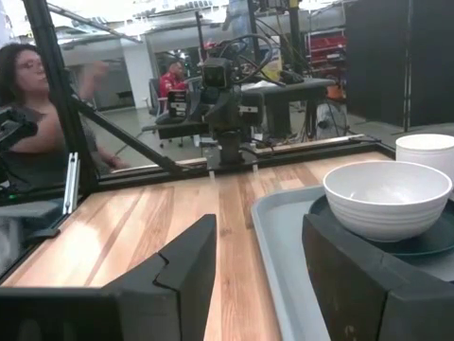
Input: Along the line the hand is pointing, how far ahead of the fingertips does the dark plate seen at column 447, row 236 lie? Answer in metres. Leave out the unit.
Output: 0.217
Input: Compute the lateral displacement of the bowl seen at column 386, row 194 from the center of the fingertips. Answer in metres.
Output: right 0.213
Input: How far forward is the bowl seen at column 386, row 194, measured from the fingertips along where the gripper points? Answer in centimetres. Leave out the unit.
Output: 30.4
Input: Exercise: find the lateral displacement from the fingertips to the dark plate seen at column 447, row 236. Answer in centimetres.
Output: right 24.8
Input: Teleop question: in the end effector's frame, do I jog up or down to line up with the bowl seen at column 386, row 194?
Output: down
